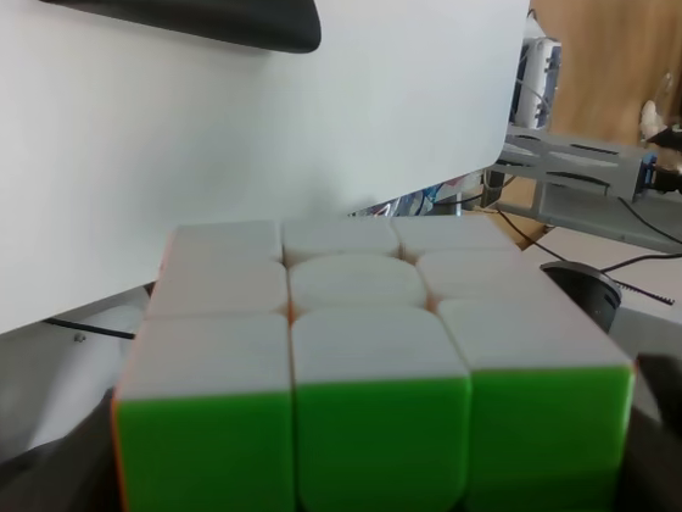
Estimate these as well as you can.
Prompt: In this picture, how far from the camera is the cube at (363, 354)? Round it. Answer in a sentence.
Response: The estimated depth of the cube at (363, 354) from the camera is 8 centimetres.

Prompt: Estimate how far the white table at (242, 121) lies from the wooden wall at (594, 35) in the physical scene. Round it. Answer in a sentence.
Response: A straight line from the wooden wall at (594, 35) to the white table at (242, 121) would be 263 centimetres long.

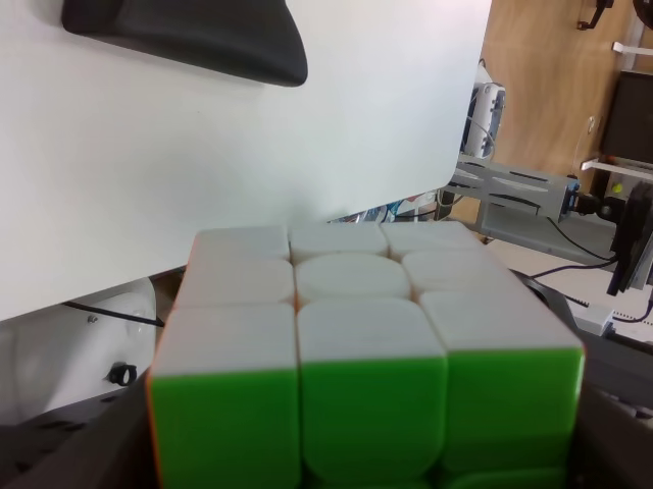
Prompt: In this picture, how far from the camera is point (371, 60)? Round it. Answer in a sentence.
Response: The estimated depth of point (371, 60) from the camera is 59 centimetres.

Prompt: Estimate how far the pouch at (195, 35) lies from the cube at (357, 357) in the physical scene. Round it. Answer in a sentence.
Response: A straight line from the cube at (357, 357) to the pouch at (195, 35) would be 31 centimetres long.

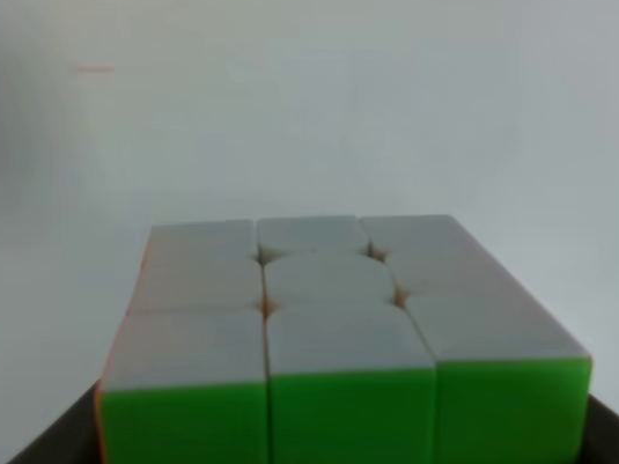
Prompt: In this picture, how far from the camera is the cube at (334, 370)? Round it. Answer in a sentence.
Response: The estimated depth of the cube at (334, 370) from the camera is 7 centimetres.

Prompt: Estimate how far the cube at (334, 370) lies from point (100, 306) in the physical scene. Round it. Answer in a sentence.
Response: A straight line from point (100, 306) to the cube at (334, 370) would be 18 centimetres long.

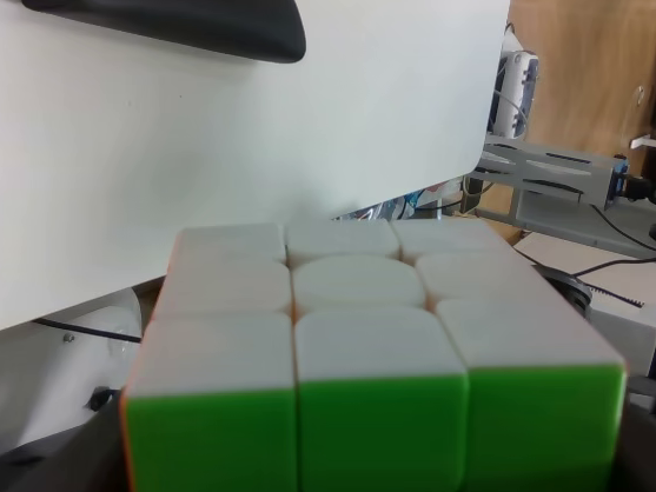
Prompt: In this picture, how far from the camera is the cube at (364, 398)? Round it. Answer in a sentence.
Response: The estimated depth of the cube at (364, 398) from the camera is 7 centimetres.

Prompt: Estimate how far the cube at (364, 398) lies from point (643, 126) in the physical scene. Round it. Answer in a sentence.
Response: A straight line from point (643, 126) to the cube at (364, 398) would be 475 centimetres long.

